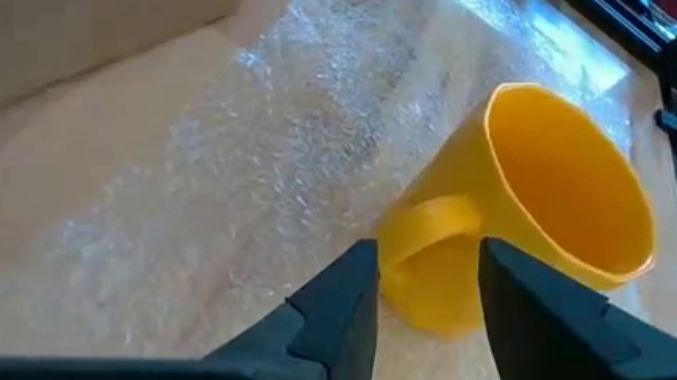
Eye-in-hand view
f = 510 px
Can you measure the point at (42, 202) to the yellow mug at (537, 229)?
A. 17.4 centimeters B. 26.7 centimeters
A. 17.4 centimeters
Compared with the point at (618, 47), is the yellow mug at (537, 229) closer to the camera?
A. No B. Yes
B. Yes
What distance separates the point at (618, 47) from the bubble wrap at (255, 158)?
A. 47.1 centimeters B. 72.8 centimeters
A. 47.1 centimeters
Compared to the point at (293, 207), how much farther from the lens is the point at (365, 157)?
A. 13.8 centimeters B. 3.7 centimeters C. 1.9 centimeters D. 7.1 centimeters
B. 3.7 centimeters
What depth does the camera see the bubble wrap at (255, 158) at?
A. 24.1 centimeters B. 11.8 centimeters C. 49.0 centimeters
A. 24.1 centimeters
